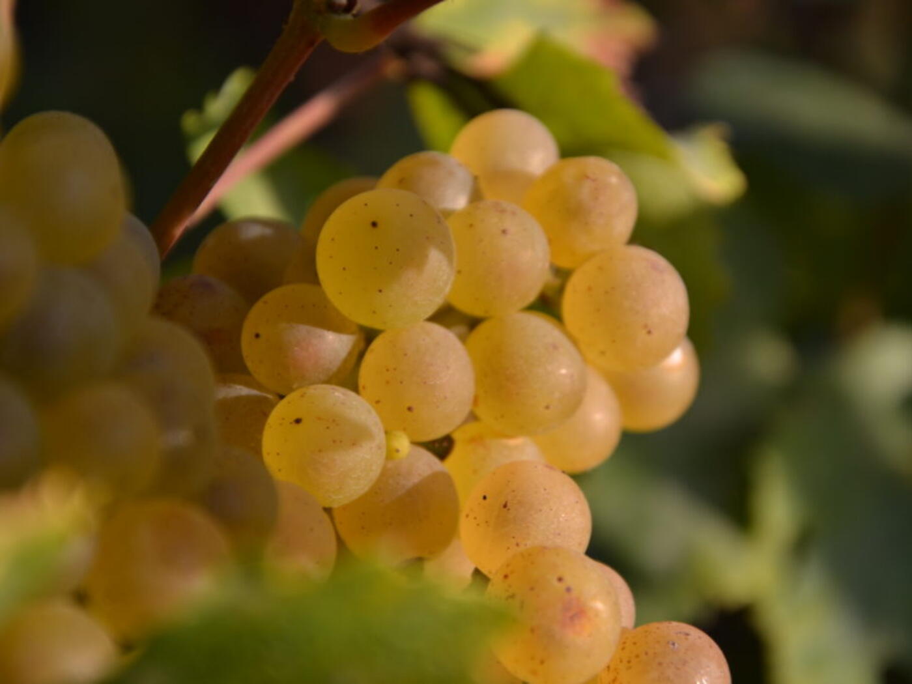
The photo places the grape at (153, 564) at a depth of 146mm.
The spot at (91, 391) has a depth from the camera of 151mm.
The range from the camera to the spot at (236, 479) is 163mm.
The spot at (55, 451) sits 147mm from the camera.
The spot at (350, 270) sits 192mm from the camera.
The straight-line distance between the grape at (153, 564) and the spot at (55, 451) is 14mm.
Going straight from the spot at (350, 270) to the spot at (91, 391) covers 48mm.
